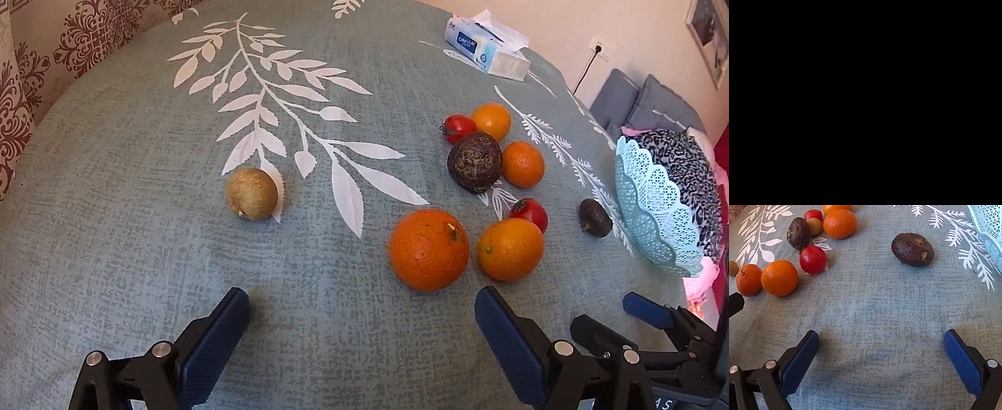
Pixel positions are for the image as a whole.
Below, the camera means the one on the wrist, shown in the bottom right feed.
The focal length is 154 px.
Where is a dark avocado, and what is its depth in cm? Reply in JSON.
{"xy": [912, 249], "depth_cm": 12.4}
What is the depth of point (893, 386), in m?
0.090
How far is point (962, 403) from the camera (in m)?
0.076
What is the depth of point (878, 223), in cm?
18.5
